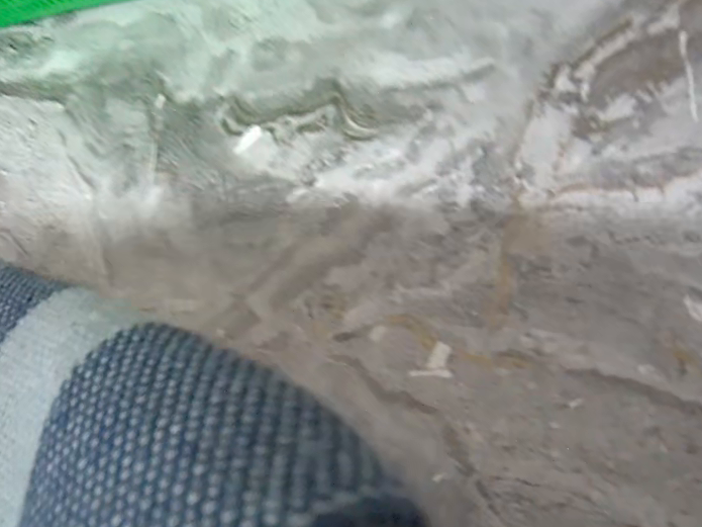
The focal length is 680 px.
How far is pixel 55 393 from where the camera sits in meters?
0.10

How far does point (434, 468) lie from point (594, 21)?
13.7 cm

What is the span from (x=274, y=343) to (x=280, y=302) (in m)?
0.01

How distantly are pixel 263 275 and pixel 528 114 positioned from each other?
9.6 cm

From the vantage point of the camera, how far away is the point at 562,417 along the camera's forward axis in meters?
0.21

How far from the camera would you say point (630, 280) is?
0.717ft

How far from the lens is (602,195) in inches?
9.11

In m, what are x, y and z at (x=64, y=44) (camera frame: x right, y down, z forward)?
(-0.169, -0.126, 0.395)

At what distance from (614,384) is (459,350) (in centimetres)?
3.9

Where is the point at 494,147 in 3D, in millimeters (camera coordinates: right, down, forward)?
(40, -33, 251)

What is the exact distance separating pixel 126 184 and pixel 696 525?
0.24 metres

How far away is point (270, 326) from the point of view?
25.7 centimetres

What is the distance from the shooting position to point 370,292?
246 millimetres

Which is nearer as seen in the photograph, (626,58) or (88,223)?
(626,58)

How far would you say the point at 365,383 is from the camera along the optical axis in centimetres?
23.3

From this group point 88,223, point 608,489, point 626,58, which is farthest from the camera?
point 88,223

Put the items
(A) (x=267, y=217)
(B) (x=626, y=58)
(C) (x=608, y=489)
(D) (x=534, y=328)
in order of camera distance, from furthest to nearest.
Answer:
(A) (x=267, y=217) → (B) (x=626, y=58) → (D) (x=534, y=328) → (C) (x=608, y=489)

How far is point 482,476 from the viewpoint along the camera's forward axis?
0.687 feet

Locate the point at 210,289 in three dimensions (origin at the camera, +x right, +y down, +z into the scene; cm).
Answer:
(-5.5, 0.9, 27.4)

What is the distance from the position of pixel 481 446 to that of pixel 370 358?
0.04m

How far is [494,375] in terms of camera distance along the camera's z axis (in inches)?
8.68

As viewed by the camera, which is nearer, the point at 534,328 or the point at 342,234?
the point at 534,328
